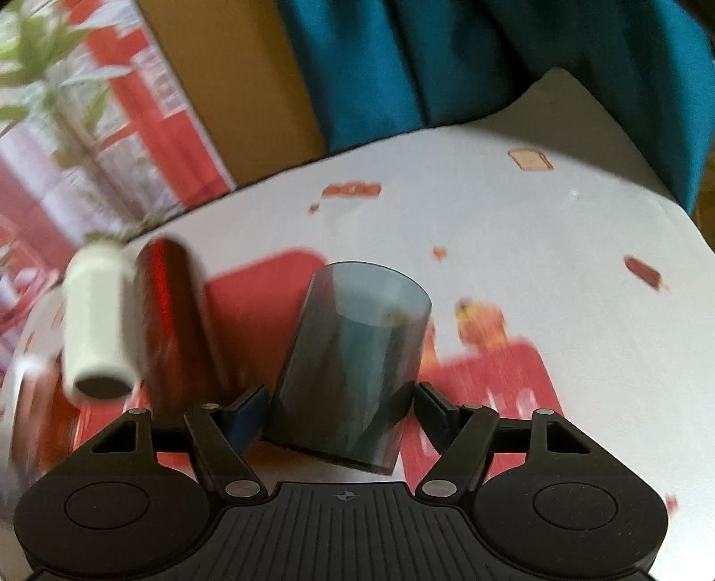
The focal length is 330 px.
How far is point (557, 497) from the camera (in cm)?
4.6
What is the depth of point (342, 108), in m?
0.306
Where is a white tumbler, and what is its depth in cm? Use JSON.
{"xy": [96, 322], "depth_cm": 19.6}
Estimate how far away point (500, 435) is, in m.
0.081
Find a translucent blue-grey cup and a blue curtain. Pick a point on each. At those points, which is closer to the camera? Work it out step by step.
Translucent blue-grey cup: pixel (358, 358), depth ≈ 11.2 cm
Blue curtain: pixel (492, 58), depth ≈ 24.4 cm
Compare the depths: 11.2 < 24.4
Closer: translucent blue-grey cup
